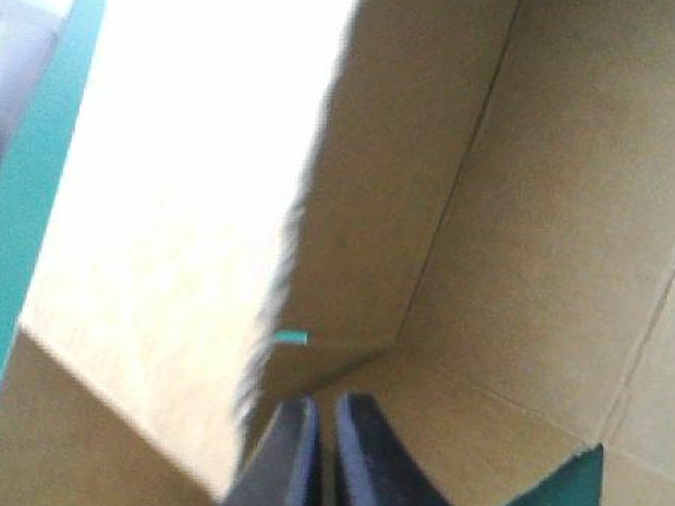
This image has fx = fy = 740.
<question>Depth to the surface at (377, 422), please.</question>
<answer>Close to 105 millimetres.</answer>
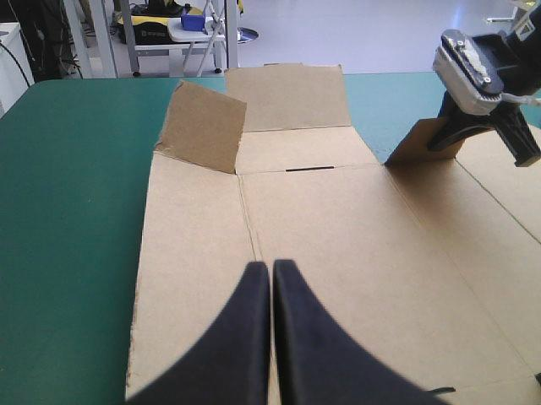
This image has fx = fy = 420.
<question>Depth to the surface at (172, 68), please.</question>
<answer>Close to 2648 millimetres.</answer>
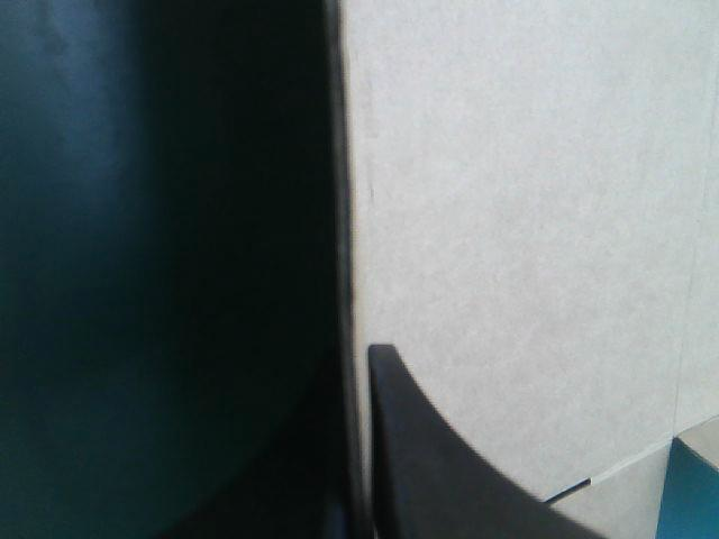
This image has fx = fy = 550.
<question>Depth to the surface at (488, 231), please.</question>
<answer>Close to 191 millimetres.</answer>
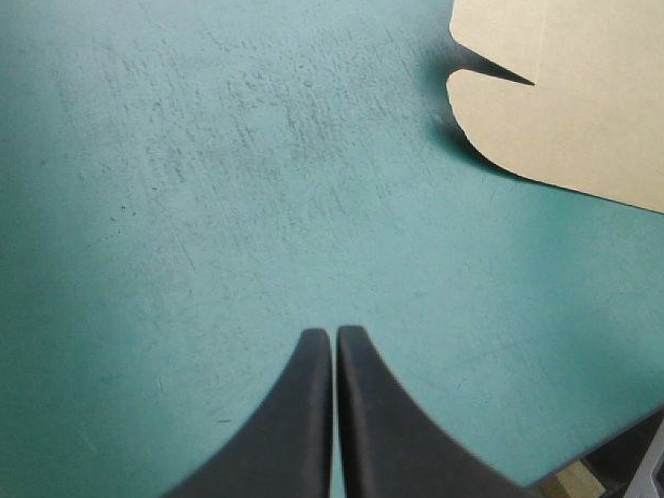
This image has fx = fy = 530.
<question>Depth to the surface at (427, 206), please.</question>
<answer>Close to 498 millimetres.</answer>
